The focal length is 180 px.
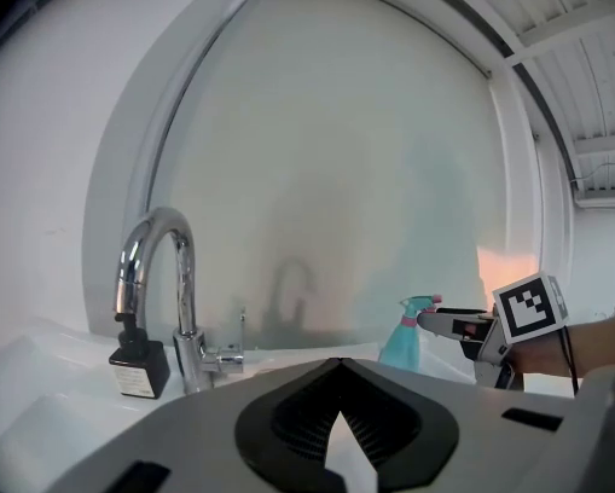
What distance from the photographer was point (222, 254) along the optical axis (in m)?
0.444

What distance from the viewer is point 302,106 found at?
485 millimetres

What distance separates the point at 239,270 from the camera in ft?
1.476

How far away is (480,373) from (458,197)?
721mm

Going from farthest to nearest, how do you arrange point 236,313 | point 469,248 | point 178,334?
point 469,248
point 236,313
point 178,334

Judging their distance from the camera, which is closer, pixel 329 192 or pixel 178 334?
pixel 178 334

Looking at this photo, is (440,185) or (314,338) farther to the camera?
(440,185)

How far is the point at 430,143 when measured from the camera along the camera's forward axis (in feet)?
1.889

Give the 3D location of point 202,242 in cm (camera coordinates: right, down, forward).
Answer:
(-26.1, -1.4, 43.5)

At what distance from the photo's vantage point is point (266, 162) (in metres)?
0.466

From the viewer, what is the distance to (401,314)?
0.535m

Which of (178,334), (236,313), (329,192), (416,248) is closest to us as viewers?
(178,334)

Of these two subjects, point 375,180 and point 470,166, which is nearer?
point 375,180

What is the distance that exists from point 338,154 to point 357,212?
0.179m

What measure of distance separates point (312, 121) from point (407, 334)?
0.599m

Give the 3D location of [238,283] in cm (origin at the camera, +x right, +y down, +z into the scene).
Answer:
(-17.5, 9.0, 44.9)

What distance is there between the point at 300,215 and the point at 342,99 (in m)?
0.418

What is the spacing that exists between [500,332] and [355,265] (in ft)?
1.282

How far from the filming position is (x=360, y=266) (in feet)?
1.667

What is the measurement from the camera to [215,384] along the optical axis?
0.794 ft

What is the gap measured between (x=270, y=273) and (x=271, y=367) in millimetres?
232

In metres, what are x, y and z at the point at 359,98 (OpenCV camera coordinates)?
(0.156, -0.510, 0.520)

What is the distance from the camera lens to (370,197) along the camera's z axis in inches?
20.41
